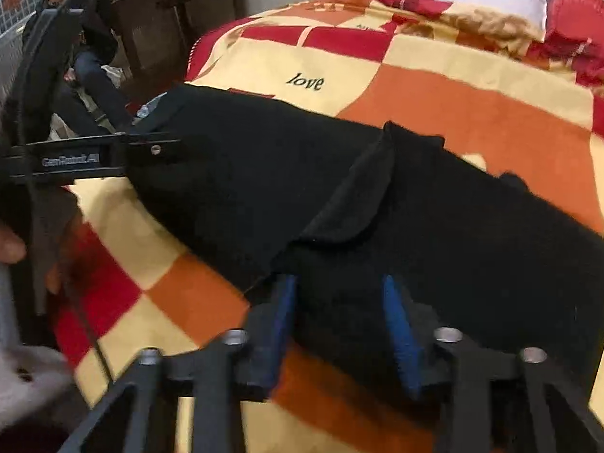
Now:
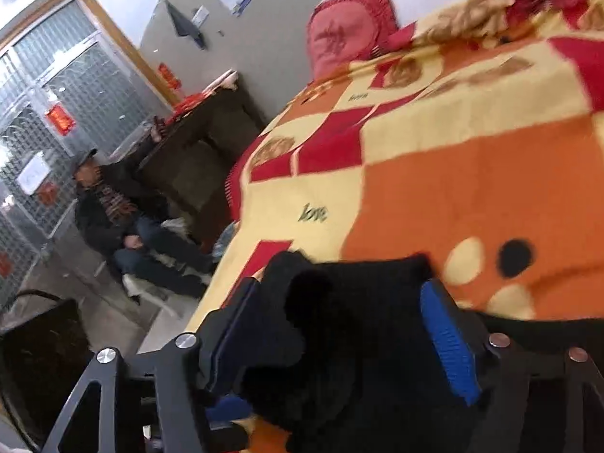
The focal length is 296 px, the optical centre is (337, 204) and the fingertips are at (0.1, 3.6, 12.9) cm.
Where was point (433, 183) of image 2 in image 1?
[447, 103]
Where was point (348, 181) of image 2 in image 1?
[359, 69]
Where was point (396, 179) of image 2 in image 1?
[411, 85]
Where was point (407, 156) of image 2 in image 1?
[431, 74]
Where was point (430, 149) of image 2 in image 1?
[454, 79]
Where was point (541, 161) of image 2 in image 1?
[544, 135]
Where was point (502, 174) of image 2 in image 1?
[512, 126]
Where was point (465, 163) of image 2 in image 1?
[482, 104]
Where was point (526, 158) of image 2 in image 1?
[533, 127]
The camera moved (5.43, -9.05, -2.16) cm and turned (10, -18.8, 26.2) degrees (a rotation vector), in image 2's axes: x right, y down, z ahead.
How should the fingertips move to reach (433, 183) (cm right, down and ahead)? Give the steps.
In image 1: (447, 103)
Lens distortion: too large to triangulate
Estimated depth ~ 25.1 cm
Right of the camera ~ 8.5 cm
Down from the camera ~ -1.9 cm
Offset = (right, down, depth) - fingertips = (8.5, -1.9, 25.1) - (0.1, 3.6, 12.9) = (8.4, -5.5, 12.2) cm
Would the fingertips close on that exact spot? no
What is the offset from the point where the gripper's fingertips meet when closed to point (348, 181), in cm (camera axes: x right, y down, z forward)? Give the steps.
In image 1: (359, 69)
Lens distortion: too large to triangulate
Estimated depth ~ 33.5 cm
Right of the camera = (x - centre x) * depth / focal length = (348 - 337) * 33.5 / 296 = 1.2 cm
Down from the camera = (y - centre y) * depth / focal length = (181 - 204) * 33.5 / 296 = -2.6 cm
Offset = (right, down, depth) - fingertips = (1.2, -2.6, 33.5) - (0.1, 3.6, 12.9) = (1.1, -6.2, 20.6) cm
Would the fingertips close on that exact spot? no
